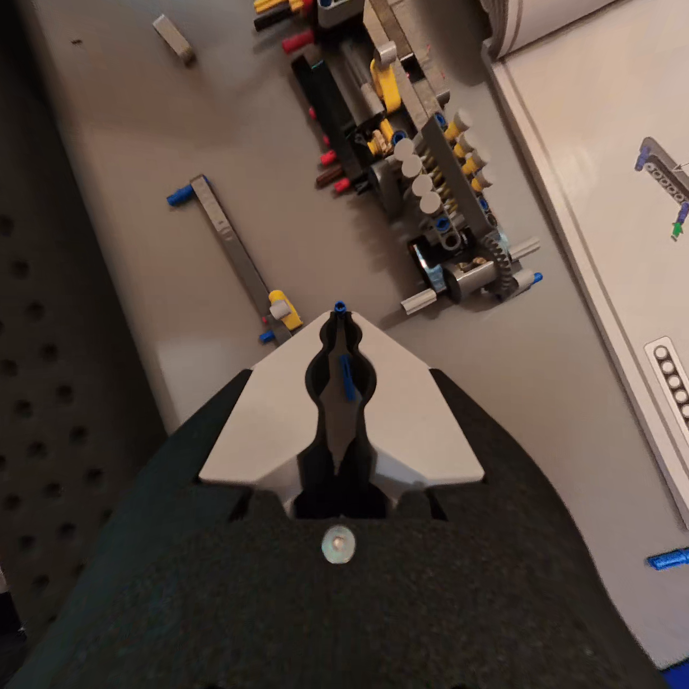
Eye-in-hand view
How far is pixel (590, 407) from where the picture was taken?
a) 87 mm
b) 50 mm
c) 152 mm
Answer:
c)
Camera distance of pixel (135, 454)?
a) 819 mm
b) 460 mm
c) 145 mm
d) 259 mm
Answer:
c)
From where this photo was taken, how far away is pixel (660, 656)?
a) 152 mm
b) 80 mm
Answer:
a)
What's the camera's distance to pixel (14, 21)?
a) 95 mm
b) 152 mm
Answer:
b)
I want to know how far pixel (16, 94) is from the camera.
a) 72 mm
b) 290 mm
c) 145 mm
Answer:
c)
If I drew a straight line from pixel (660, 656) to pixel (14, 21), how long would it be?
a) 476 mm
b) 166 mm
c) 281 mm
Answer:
a)
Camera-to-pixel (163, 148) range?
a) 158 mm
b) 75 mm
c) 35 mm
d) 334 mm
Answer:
a)
